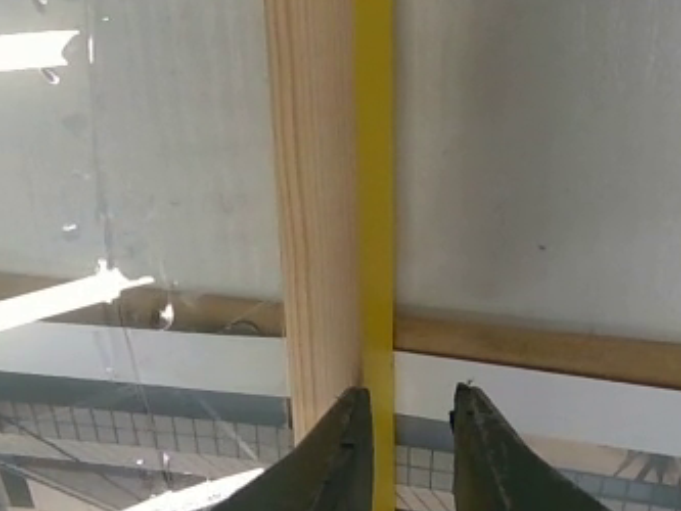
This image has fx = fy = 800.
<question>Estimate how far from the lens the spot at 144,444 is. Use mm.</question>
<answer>Its depth is about 199 millimeters.</answer>
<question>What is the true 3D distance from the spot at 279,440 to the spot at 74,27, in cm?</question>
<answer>I get 9.8 centimeters.</answer>
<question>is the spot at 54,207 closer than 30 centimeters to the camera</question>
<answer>Yes</answer>
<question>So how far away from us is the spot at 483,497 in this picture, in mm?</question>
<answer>Estimated at 91 millimeters.</answer>
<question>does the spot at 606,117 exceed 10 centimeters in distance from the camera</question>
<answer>Yes</answer>
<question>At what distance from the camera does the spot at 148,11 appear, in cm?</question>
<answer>It's about 16.2 centimeters away.</answer>
